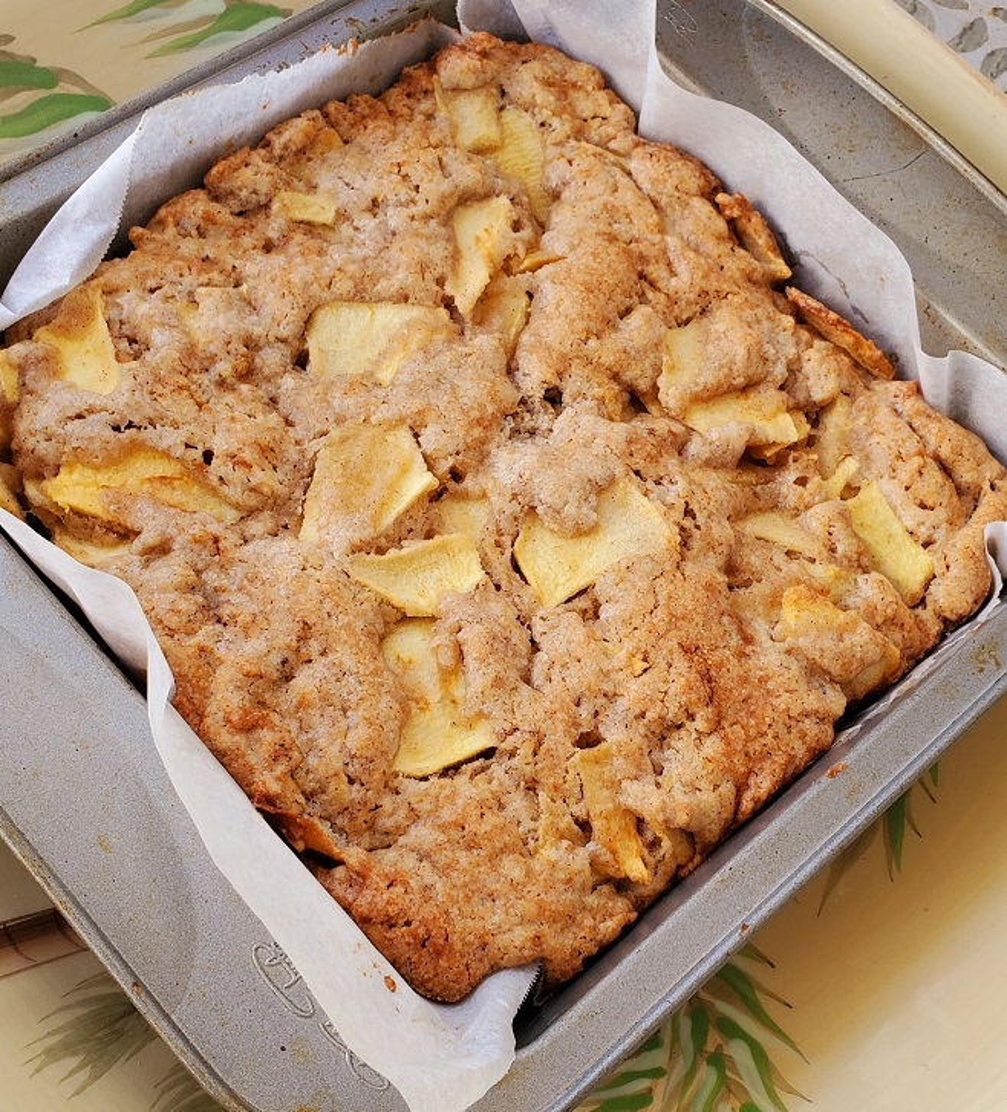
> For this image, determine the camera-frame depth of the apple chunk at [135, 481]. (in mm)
565 mm.
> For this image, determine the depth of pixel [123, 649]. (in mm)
539 mm.
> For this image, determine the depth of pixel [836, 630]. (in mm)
580 mm.
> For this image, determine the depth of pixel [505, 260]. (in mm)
635 mm.
